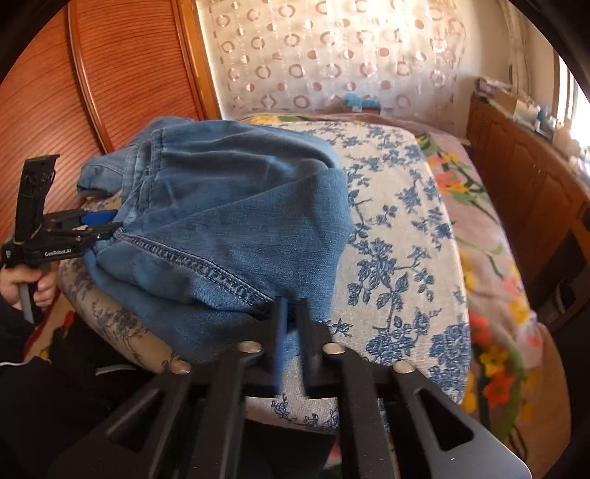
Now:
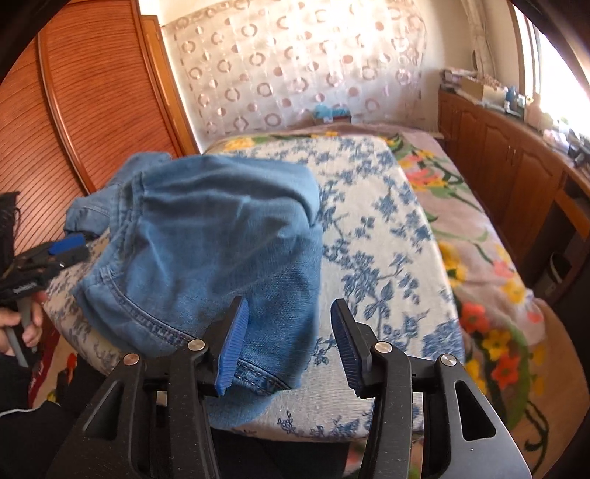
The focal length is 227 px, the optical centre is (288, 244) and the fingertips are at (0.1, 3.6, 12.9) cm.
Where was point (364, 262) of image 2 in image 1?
[382, 250]
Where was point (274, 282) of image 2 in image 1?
[291, 252]
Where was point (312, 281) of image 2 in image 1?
[331, 258]
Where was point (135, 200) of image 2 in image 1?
[153, 156]
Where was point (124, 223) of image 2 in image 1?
[139, 182]
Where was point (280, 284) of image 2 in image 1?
[298, 256]
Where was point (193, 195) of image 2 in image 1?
[214, 152]
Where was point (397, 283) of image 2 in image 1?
[413, 277]
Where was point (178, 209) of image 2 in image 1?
[198, 165]
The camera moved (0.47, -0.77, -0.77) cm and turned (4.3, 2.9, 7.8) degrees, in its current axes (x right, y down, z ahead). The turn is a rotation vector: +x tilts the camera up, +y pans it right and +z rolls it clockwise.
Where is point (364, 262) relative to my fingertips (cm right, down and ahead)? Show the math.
In image 1: (382, 250)
Lens distortion: small
Corrected for the turn = (382, 250) rotated by (-4.3, -2.9, -7.8) degrees = (370, 255)
Shift in y = 255 - 262 = -7 px, too small to triangulate
Depth ~ 19.3 cm
Right of the camera ~ 6.7 cm
Down from the camera ~ 1.6 cm
Offset = (right, down, depth) - fingertips = (6.7, 1.6, 19.3) - (0.1, 3.6, 12.9) = (6.6, -2.0, 6.4) cm
Would the fingertips close on that exact spot? no
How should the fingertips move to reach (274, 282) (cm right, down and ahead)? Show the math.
In image 1: (291, 252)
Lens distortion: too large to triangulate
Depth ~ 13.6 cm
Right of the camera = (x - centre x) * depth / focal length = (274 - 288) * 13.6 / 227 = -0.8 cm
Down from the camera = (y - centre y) * depth / focal length = (282 - 244) * 13.6 / 227 = 2.3 cm
Offset = (right, down, depth) - fingertips = (-0.8, 2.3, 13.6) - (0.1, 3.6, 12.9) = (-0.9, -1.3, 0.7) cm
Would the fingertips close on that exact spot? maybe
